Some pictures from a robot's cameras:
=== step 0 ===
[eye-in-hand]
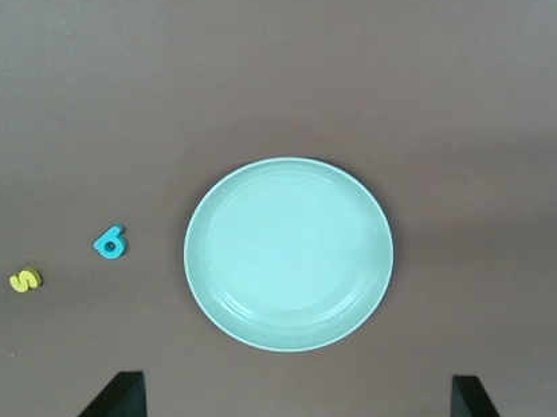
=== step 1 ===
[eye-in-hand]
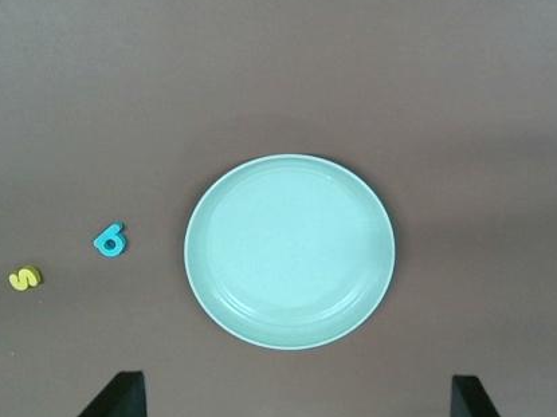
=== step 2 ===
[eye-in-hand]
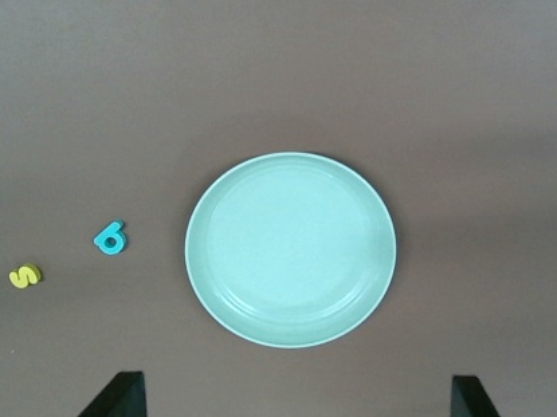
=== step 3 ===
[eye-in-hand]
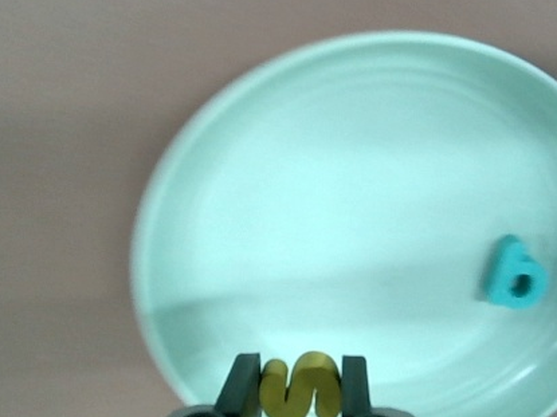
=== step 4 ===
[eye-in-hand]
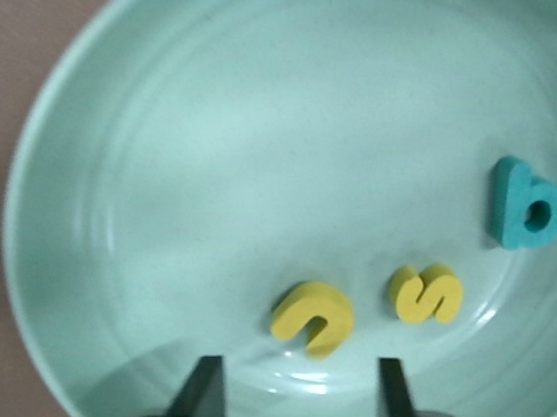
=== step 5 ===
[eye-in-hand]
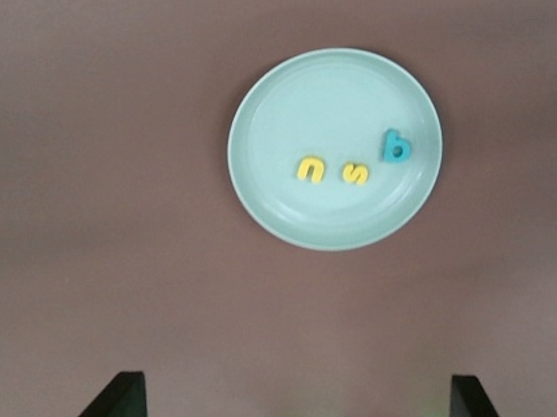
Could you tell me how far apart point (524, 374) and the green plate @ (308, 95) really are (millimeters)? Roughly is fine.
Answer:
446 millimetres
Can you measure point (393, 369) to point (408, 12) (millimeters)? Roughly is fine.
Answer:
410 millimetres
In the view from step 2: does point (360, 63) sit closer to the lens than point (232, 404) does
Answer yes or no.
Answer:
yes
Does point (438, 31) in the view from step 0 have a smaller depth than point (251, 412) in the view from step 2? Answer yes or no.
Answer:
yes
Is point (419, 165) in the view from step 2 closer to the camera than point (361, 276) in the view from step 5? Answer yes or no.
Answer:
yes
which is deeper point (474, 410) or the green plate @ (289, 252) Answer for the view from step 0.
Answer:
the green plate @ (289, 252)
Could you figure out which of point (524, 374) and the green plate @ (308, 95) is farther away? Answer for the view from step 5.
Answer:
point (524, 374)
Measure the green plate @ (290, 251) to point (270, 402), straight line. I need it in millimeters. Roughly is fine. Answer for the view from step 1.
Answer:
178 millimetres
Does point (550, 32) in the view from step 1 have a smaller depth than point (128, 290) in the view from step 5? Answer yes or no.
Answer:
yes
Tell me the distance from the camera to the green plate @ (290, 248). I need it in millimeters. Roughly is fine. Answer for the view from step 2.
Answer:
512 millimetres
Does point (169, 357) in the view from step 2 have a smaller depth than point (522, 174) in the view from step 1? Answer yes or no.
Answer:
no
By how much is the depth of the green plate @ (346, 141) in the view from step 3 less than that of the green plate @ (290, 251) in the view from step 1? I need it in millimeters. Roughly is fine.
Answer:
310 millimetres
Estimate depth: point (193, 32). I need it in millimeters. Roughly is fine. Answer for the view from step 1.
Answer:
463 millimetres
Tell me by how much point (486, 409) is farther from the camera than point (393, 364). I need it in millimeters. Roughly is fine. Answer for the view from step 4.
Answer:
42 millimetres
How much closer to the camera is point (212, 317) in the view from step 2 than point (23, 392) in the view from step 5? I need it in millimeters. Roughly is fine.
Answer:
99 millimetres
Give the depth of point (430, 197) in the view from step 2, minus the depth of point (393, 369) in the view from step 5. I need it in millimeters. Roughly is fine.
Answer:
-129 millimetres
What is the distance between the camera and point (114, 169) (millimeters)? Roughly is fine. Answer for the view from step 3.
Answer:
218 millimetres
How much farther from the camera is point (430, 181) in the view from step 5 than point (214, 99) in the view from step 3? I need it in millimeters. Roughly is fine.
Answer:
278 millimetres
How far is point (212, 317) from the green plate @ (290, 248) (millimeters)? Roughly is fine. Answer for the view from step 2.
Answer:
110 millimetres
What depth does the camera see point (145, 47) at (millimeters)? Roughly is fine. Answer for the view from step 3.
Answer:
200 millimetres
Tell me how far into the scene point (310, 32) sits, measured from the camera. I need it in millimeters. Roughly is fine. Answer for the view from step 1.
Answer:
457 millimetres
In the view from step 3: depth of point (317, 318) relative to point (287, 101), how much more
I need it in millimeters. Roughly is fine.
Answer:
36 millimetres
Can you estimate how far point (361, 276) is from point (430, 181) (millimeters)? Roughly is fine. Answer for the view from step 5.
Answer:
138 millimetres
